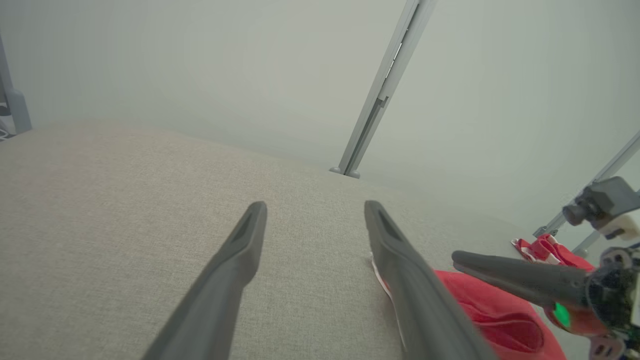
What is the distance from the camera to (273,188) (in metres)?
0.38

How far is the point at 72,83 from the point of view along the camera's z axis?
0.61 metres

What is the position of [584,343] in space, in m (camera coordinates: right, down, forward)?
(0.373, 0.239, 0.315)

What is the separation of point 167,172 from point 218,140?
1.371ft

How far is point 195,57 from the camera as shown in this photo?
61.6 cm

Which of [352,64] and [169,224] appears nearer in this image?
[169,224]

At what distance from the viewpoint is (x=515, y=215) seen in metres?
0.98

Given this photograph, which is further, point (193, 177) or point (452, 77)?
point (452, 77)

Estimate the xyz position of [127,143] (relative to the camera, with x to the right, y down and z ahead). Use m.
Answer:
(-0.301, -0.046, 0.385)

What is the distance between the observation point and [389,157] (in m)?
0.83

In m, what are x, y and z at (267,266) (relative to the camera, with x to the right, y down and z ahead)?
(-0.053, 0.098, 0.259)

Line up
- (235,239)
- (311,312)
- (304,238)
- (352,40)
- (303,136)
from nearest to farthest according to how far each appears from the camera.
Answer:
(235,239), (311,312), (304,238), (352,40), (303,136)

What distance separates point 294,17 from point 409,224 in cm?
52.6

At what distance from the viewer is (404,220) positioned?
420 mm

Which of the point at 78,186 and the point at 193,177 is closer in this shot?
the point at 78,186

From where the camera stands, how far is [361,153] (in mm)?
807

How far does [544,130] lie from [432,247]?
2.486 ft

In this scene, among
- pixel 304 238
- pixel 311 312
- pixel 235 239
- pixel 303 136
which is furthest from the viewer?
pixel 303 136

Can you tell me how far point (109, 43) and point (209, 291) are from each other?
778 millimetres

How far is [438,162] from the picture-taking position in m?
0.84

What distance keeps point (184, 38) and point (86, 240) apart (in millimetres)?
545

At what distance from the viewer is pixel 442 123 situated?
2.524 ft

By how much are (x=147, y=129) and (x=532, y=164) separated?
1155 millimetres
